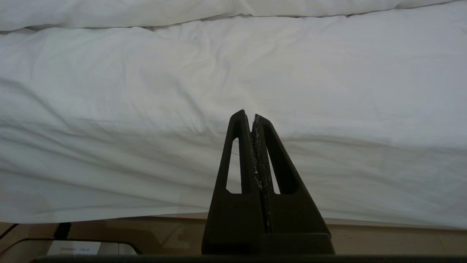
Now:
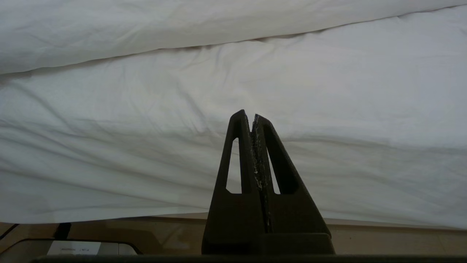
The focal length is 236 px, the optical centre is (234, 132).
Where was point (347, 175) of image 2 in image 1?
[348, 175]
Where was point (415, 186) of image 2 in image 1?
[416, 186]
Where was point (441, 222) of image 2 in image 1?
[442, 222]
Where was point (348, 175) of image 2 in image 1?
[349, 175]
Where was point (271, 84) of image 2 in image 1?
[271, 84]
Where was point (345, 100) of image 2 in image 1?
[346, 100]
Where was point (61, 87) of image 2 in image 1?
[61, 86]
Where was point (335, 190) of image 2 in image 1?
[336, 190]
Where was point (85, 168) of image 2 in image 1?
[85, 168]
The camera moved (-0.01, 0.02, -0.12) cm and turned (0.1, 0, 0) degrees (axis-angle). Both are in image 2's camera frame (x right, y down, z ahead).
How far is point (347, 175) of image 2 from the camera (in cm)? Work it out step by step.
In image 1: (348, 175)
Lens distortion: small
Without the rotation = (348, 175) rotated by (-0.1, 0, 0) degrees = (348, 175)
Parallax in x = 348 − 347 = 1 px, too small to triangulate
Depth by eye ≈ 34.3 cm
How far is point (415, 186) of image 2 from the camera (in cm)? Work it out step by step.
In image 1: (416, 186)
Lens distortion: small
Without the rotation = (416, 186) rotated by (-0.1, 0, 0) degrees = (416, 186)
Parallax in x = 416 − 415 = 1 px, too small to triangulate
Depth by eye ≈ 34.5 cm
